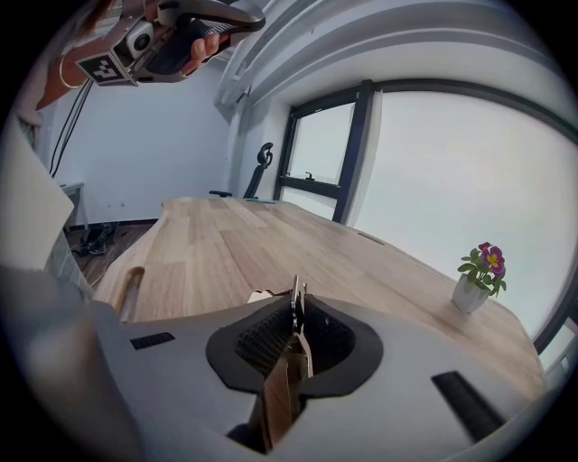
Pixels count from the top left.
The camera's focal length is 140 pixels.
Q1. Between the spot at (236, 137) and the spot at (168, 225), what's closest to the camera?
[a] the spot at (236, 137) [b] the spot at (168, 225)
A1. [b]

Q2. Between the spot at (204, 215) and the spot at (366, 176), what's closest to the camera?
[a] the spot at (204, 215) [b] the spot at (366, 176)
A2. [a]

Q3. Between the spot at (182, 255) and the spot at (285, 154), what's closest to the camera?
[a] the spot at (182, 255) [b] the spot at (285, 154)
A3. [a]

Q4. What distance is there between the spot at (285, 154) and the spot at (366, 176)?
[a] 77.1 in [b] 25.5 in [c] 53.3 in [d] 36.9 in
A4. [d]

Q5. What is the distance between the camera and the spot at (352, 196)?
[a] 17.5 in [b] 35.8 in [c] 73.1 in [d] 8.6 in
A5. [b]

